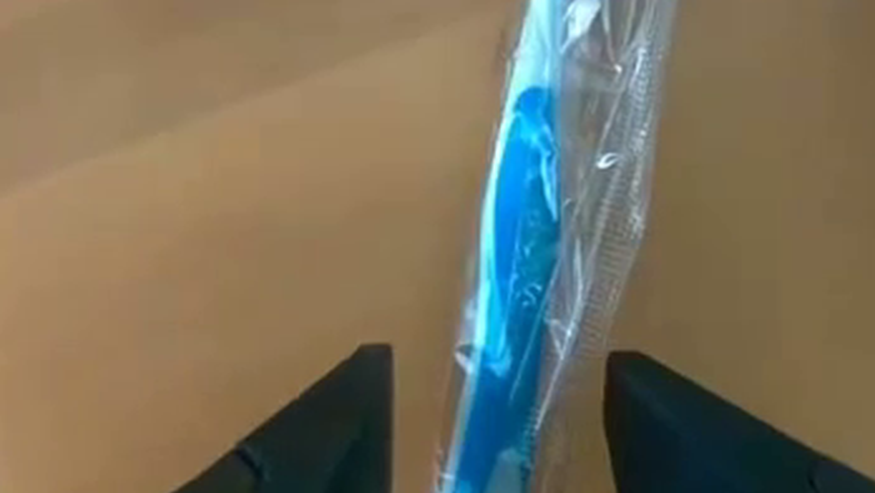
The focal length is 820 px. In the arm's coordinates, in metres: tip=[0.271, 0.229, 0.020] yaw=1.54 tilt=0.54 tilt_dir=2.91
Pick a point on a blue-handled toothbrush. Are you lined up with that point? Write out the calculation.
Blue-handled toothbrush: at (514, 250)
Spot straight below the gripper: (490, 398)
Offset right in the picture ≈ 0.002 m
Offset up in the picture ≈ 0.020 m
Picture right, in the arm's axes = (cos(yaw), sin(yaw)) = (cos(1.54), sin(1.54)) = (0.031, 1.000)
Picture up, in the arm's axes = (-sin(yaw), cos(yaw)) = (-1.000, 0.031)
Move = offset right × picture right + offset up × picture up = 0.002 × (0.031, 1.000) + 0.020 × (-1.000, 0.031) = (-0.020, 0.003) m
New position = tip + move = (0.271, 0.229) + (-0.020, 0.003) = (0.251, 0.232) m
Distance to move = √((-0.020)² + 0.003²) = 0.02022 m
Lined up (within 0.02 m)? 0.02022 ≥ 0.02, so no
